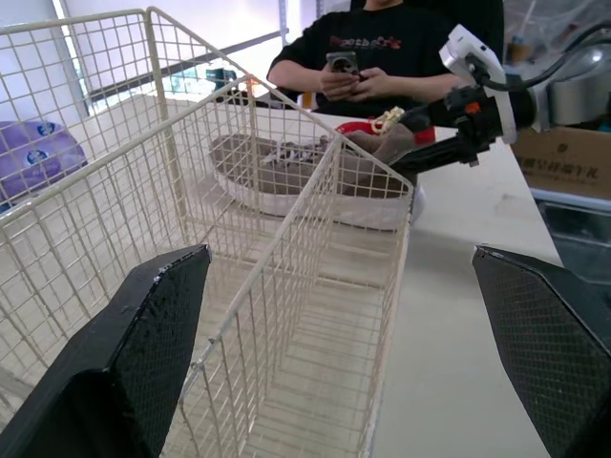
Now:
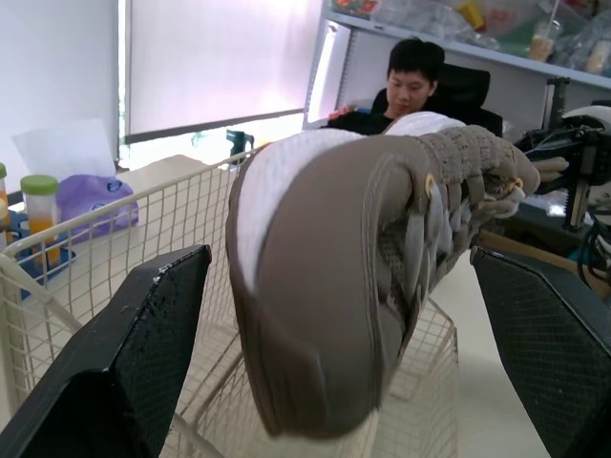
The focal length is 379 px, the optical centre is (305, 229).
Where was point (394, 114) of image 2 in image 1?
[375, 6]
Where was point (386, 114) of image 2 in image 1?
[365, 7]
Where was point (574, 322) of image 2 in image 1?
on the gripper
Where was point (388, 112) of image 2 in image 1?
[367, 6]
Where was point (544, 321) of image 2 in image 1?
on the gripper
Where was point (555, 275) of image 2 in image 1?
on the gripper
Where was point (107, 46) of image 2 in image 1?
out of view
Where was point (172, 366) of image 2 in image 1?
on the gripper
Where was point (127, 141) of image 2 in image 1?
[90, 96]
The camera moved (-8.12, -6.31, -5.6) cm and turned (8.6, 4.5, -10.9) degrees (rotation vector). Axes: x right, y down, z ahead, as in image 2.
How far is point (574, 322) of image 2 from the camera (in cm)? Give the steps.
Same point in image 1: it moves with the camera, so can't triangulate
Depth by eye ≈ 6.3 cm
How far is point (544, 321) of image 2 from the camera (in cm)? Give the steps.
Same point in image 1: it moves with the camera, so can't triangulate
Depth by eye ≈ 7.1 cm
